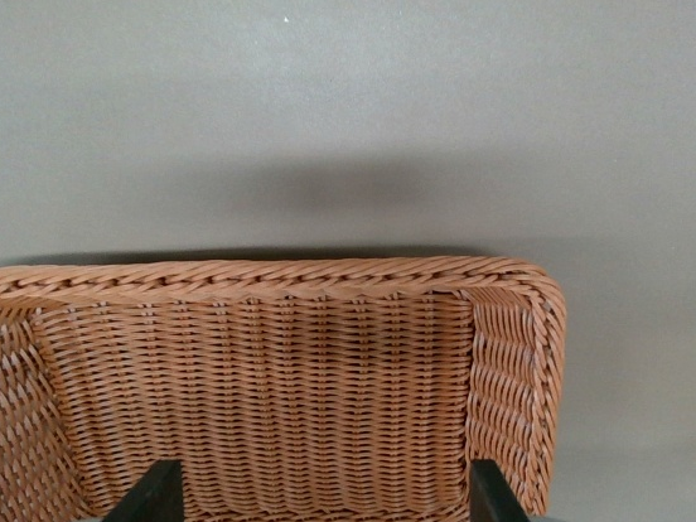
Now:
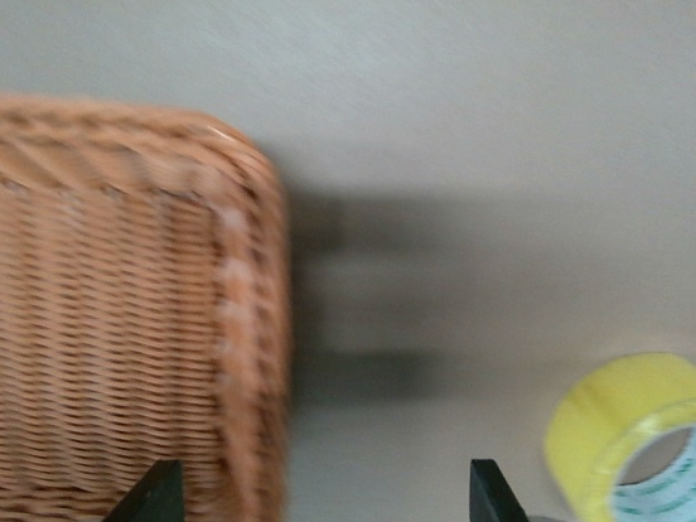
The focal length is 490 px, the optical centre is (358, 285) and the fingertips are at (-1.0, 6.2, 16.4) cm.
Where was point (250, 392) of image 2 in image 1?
[533, 439]
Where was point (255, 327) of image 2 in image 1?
[541, 395]
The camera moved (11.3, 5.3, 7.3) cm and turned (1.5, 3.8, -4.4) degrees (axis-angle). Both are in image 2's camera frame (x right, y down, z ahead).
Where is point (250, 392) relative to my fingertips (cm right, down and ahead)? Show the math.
In image 1: (533, 439)
Lens distortion: small
Without the rotation = (533, 439) rotated by (-1.5, -3.8, 4.4) degrees = (486, 462)
Disparity in x = 486 − 250 = 236 px
Pixels from centre = 486 − 358 = 128 px
Depth = (focal length × move right − pixels from centre × move ahead) / disparity = (490 × 11.3 − 128 × 7.3) / 236 = (5537 − 934.4) / 236 = 4602.6 / 236 = 19.5 cm
Right of the camera = (x − centre x) × depth / focal length = (250 − 358) × 19.5 / 490 = -4.3 cm
Down from the camera = (y − centre y) × depth / focal length = (392 − 285) × 19.5 / 490 = 4.3 cm
Offset = (right, down, depth) − fingertips = (-4.3, 4.3, 19.5) − (-1.0, 6.2, 16.4) = (-3.3, -1.9, 3.1) cm
Between the fingers? no
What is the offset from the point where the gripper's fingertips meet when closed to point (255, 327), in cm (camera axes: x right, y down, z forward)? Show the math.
In image 1: (541, 395)
Lens distortion: small
Without the rotation = (541, 395) rotated by (-1.5, -3.8, 4.4) degrees = (497, 418)
Disparity in x = 497 − 255 = 242 px
Pixels from centre = 497 − 358 = 139 px
Depth = (focal length × move right − pixels from centre × move ahead) / disparity = (490 × 11.3 − 139 × 7.3) / 242 = (5537 − 1014.7) / 242 = 4522.3 / 242 = 18.7 cm
Right of the camera = (x − centre x) × depth / focal length = (255 − 358) × 18.7 / 490 = -3.9 cm
Down from the camera = (y − centre y) × depth / focal length = (327 − 285) × 18.7 / 490 = 1.6 cm
Offset = (right, down, depth) − fingertips = (-3.9, 1.6, 18.7) − (-1.0, 6.2, 16.4) = (-2.9, -4.6, 2.3) cm
Between the fingers? no
